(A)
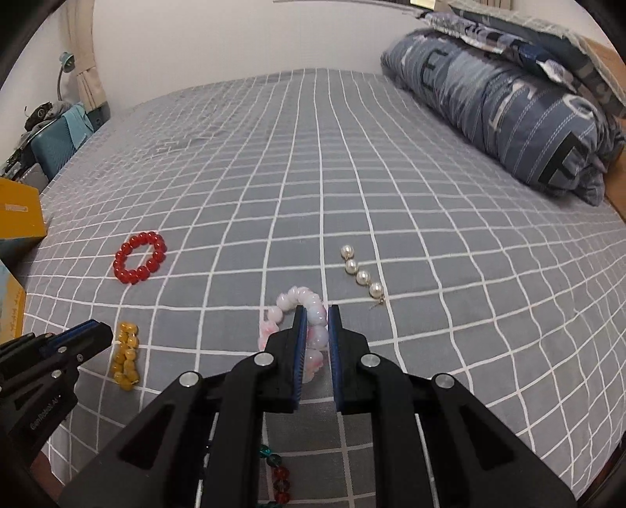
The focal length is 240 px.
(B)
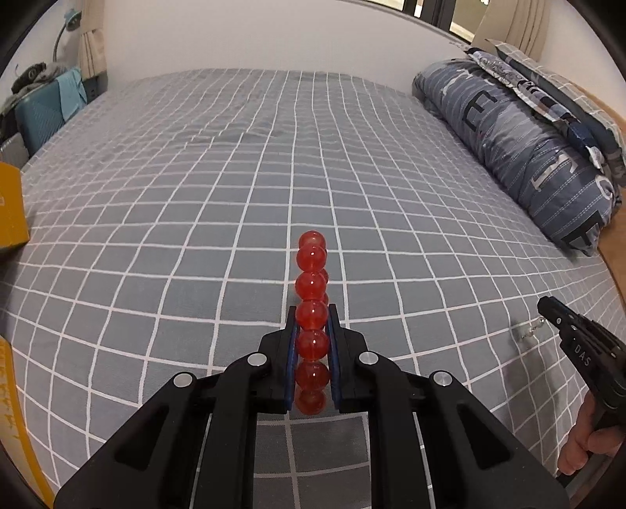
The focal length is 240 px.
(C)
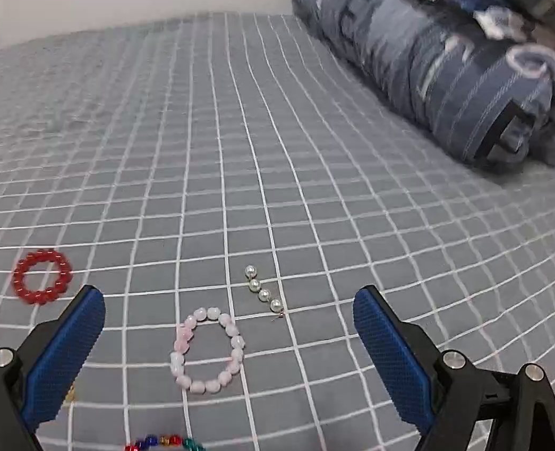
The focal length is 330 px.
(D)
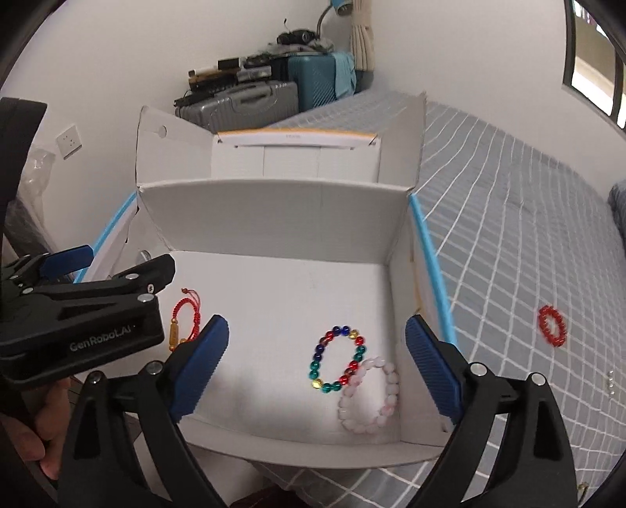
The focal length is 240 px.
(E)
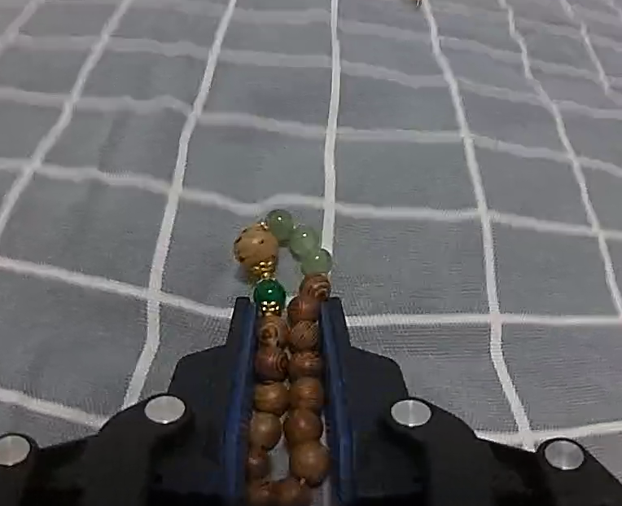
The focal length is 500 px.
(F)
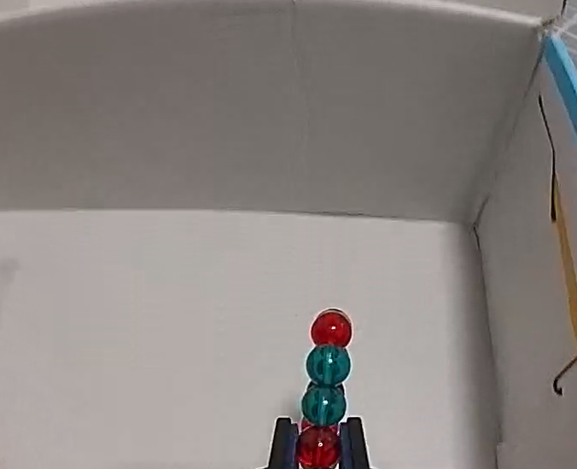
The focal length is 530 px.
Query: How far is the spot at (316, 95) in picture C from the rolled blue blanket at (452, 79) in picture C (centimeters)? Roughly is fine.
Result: 31
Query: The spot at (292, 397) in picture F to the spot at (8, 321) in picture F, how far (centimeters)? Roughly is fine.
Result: 14
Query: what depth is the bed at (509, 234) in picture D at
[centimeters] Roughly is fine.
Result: 38
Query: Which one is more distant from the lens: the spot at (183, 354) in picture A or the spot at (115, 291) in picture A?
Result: spot at (115, 291) in picture A
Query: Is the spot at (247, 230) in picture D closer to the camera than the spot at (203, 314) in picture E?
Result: no
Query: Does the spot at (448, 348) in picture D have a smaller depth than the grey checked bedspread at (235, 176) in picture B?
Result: yes
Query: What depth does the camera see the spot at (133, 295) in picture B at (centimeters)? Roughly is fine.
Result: 16
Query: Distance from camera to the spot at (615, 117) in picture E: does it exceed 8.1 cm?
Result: yes
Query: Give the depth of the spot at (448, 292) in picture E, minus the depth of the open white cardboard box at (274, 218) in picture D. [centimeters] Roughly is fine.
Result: -13
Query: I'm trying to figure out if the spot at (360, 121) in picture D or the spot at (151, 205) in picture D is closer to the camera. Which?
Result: spot at (151, 205) in picture D
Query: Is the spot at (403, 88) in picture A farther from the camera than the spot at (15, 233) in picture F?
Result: yes
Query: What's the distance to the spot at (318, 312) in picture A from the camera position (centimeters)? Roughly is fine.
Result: 12
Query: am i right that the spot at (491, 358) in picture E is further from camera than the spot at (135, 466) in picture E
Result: yes
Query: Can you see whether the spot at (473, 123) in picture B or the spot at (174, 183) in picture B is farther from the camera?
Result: spot at (473, 123) in picture B
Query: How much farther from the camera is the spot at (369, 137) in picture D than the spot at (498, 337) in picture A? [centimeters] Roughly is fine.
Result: 27
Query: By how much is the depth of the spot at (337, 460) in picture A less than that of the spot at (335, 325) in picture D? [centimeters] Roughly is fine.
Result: 15
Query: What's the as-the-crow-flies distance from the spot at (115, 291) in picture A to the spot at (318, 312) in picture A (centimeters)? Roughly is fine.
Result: 22
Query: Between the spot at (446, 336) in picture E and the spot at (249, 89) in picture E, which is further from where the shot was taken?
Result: spot at (249, 89) in picture E
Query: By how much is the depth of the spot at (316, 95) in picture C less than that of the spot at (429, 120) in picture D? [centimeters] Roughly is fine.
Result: 12
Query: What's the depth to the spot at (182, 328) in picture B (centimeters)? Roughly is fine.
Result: 15
